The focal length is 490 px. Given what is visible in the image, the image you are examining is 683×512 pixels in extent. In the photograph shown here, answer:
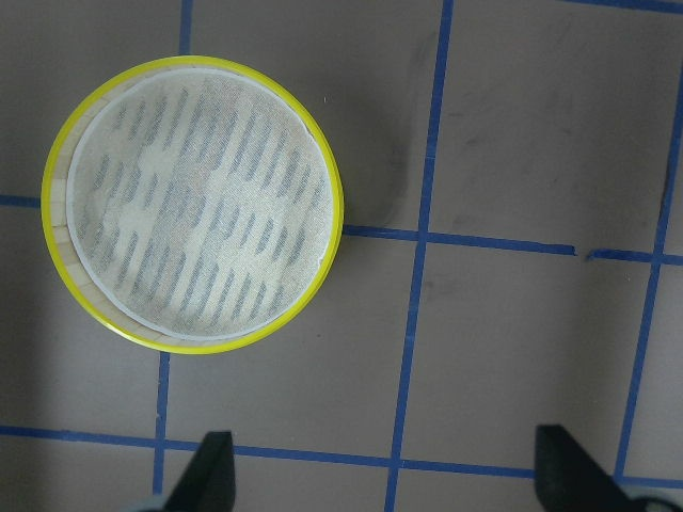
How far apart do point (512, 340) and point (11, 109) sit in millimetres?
538

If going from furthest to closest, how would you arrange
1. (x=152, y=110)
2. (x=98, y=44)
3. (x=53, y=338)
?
(x=53, y=338), (x=98, y=44), (x=152, y=110)

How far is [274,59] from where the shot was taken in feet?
1.519

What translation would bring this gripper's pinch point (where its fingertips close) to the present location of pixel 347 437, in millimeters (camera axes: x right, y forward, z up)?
(-11, 349, -131)

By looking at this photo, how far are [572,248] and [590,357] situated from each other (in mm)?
116

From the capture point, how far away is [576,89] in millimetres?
470

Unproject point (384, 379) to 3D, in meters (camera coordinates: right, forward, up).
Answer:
(0.037, 0.502, -0.129)

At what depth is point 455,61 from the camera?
465 millimetres

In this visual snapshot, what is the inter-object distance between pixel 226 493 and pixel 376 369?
37.3cm

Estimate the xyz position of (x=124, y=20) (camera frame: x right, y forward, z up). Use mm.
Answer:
(-209, 458, 217)

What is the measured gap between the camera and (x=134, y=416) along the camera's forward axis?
1.652 feet

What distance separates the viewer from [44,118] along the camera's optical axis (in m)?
0.468

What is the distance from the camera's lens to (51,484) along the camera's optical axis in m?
0.512

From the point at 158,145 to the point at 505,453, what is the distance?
1.466 ft

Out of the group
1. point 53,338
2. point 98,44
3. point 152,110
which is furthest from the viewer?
point 53,338

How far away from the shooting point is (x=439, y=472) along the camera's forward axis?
515 mm

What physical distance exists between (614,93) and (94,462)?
2.092 ft

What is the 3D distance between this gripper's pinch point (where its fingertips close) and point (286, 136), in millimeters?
274

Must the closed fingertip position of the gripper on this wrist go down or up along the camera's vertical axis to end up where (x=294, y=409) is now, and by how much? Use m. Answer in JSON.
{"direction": "down", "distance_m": 0.100}

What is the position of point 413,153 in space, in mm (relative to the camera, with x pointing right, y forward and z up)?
(63, 475, 96)

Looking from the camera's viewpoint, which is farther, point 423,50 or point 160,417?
point 160,417

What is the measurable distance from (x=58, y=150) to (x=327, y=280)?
0.827 ft

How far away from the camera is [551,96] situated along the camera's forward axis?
47.0 cm

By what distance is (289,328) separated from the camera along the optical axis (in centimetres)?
49.4

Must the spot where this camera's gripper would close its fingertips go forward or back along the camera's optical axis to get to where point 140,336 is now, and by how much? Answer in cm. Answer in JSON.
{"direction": "forward", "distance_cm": 22.1}

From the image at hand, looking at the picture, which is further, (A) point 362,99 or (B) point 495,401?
(B) point 495,401
